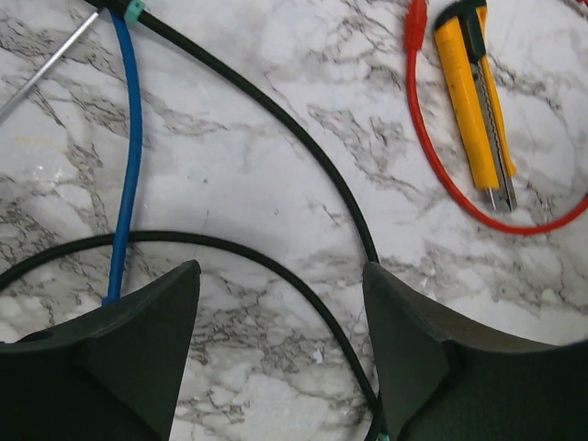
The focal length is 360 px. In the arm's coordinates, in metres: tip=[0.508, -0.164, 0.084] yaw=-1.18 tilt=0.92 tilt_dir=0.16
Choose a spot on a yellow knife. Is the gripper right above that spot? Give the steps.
Yellow knife: pixel (478, 101)
Going straight down, the gripper lands at: (254, 259)
Error right in the image ~ 0.144 m
Error up in the image ~ 0.100 m
Image right, in the arm's axes = (cos(yaw), sin(yaw)) = (cos(-1.18), sin(-1.18)) = (0.381, -0.925)
Image up, in the arm's axes = (-sin(yaw), cos(yaw)) = (0.925, 0.381)
Move = error right * image right + error up * image up = 0.144 * (0.381, -0.925) + 0.100 * (0.925, 0.381) = (0.147, -0.095) m
Goal = tip + move = (0.508, -0.164) + (0.147, -0.095) = (0.655, -0.259) m
Distance to move = sqrt(0.147**2 + (-0.095)**2) = 0.175 m
Lined up (within 0.02 m)? 0.175 >= 0.02, so no
